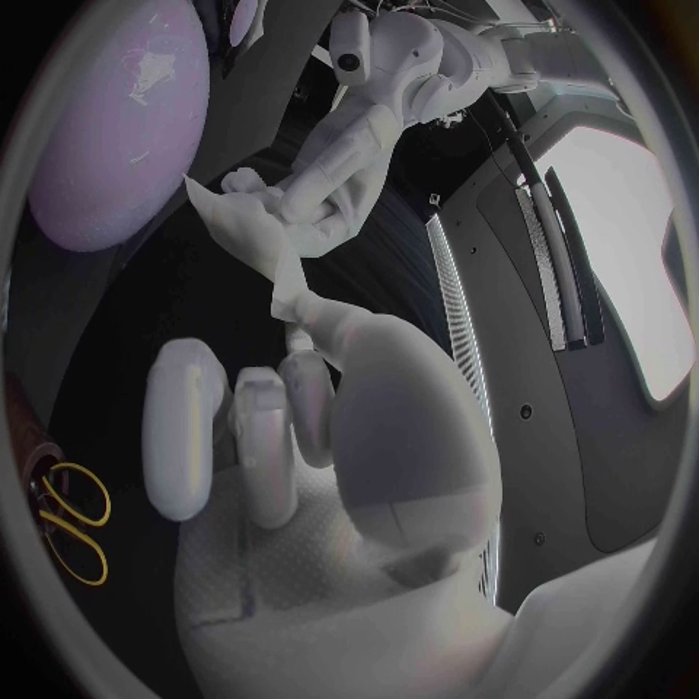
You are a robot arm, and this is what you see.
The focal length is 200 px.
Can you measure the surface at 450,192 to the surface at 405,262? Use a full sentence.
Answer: The 3D distance between the surface at 450,192 and the surface at 405,262 comes to 1.64 metres.
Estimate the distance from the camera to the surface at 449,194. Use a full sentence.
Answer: From where the picture was taken, the surface at 449,194 is about 2.21 metres away.
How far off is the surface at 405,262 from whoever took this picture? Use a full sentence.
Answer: From the lens, the surface at 405,262 is about 1.58 metres away.
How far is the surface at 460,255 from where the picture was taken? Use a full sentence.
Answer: Along the camera's viewing axis, the surface at 460,255 is 1.81 metres out.
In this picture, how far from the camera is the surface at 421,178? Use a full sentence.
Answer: In camera coordinates, the surface at 421,178 has a depth of 2.18 metres.
